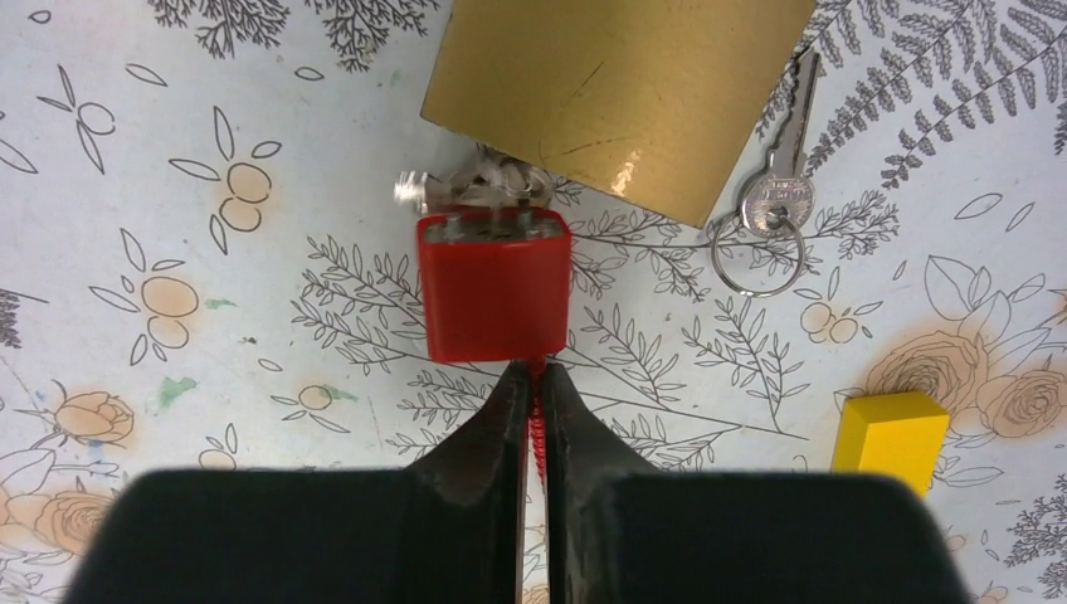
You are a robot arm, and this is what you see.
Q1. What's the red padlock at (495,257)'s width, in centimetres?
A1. 3.2 cm

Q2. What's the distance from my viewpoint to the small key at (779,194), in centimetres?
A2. 13.6 cm

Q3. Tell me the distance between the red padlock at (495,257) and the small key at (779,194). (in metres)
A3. 0.075 m

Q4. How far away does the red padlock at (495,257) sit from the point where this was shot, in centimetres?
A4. 11.5 cm

